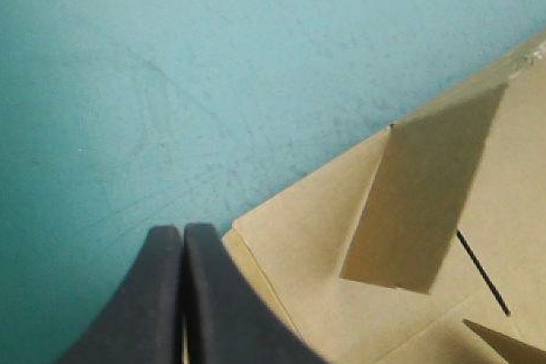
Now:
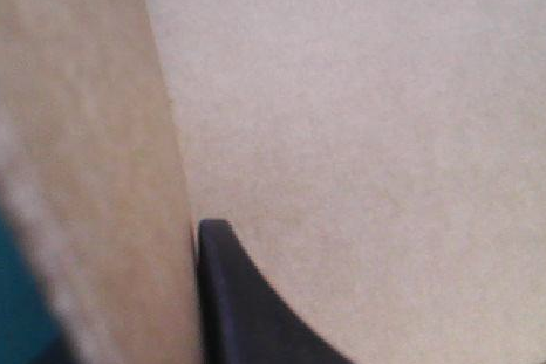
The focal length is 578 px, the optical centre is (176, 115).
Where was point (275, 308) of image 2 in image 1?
on the gripper
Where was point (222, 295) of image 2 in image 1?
on the gripper
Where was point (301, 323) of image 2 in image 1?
on the gripper
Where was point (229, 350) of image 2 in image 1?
on the gripper
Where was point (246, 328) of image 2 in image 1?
on the gripper
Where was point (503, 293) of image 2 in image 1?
out of view
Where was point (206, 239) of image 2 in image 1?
on the gripper
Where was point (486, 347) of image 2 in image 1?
out of view
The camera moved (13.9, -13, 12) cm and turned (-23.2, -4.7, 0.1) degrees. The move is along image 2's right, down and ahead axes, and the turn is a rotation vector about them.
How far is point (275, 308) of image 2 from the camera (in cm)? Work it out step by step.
In image 1: it moves with the camera, so can't triangulate
Depth by eye ≈ 8.3 cm
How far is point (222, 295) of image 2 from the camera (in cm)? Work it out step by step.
In image 1: it moves with the camera, so can't triangulate
Depth by eye ≈ 8.8 cm
